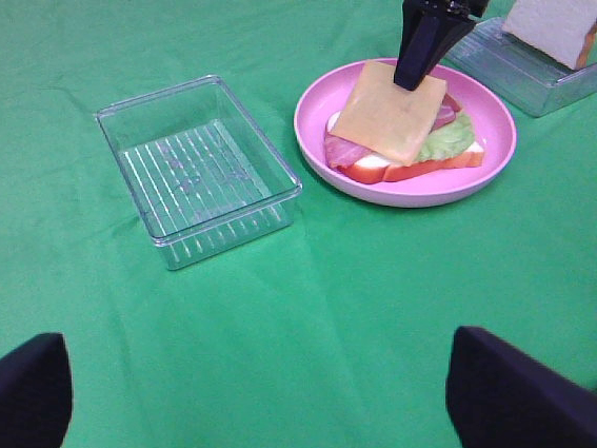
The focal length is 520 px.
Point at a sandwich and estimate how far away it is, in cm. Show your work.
Pixel: (392, 134)
Edge pixels: (325, 131), (461, 106)
Size in pixels = √((461 − 325)² + (131 − 106)²) = 138 px
Physical size ≈ 14.2 cm
Distance = focal length × physical size ÷ size in pixels = 520 × 14.2 ÷ 138 = 53.5 cm
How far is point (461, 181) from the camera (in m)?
0.486
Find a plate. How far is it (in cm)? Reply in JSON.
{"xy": [448, 184], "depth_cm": 48.6}
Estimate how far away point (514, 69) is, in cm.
55.7
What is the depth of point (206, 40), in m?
0.680
